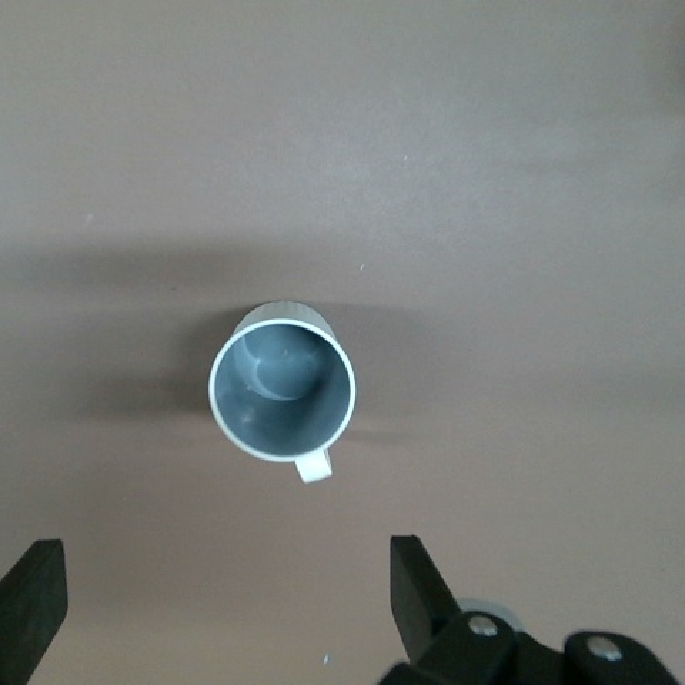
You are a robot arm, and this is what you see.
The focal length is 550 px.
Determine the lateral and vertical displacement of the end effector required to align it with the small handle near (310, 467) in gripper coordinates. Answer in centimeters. Move 4.0 cm right and 3.8 cm down.
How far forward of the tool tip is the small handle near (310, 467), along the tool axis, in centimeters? 17.8 cm from the fingertips.
